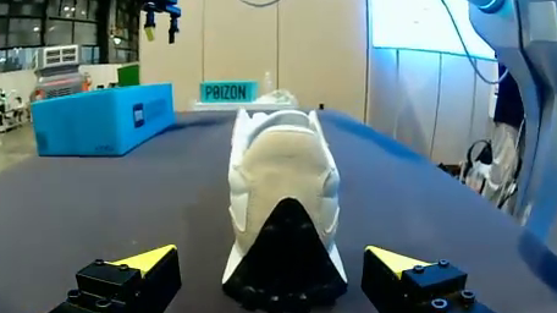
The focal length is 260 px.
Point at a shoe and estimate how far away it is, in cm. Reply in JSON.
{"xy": [283, 268], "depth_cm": 14.7}
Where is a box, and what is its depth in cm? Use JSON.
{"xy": [97, 122], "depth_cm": 45.9}
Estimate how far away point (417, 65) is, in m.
2.065
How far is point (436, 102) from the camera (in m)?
2.135
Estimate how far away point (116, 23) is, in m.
5.054
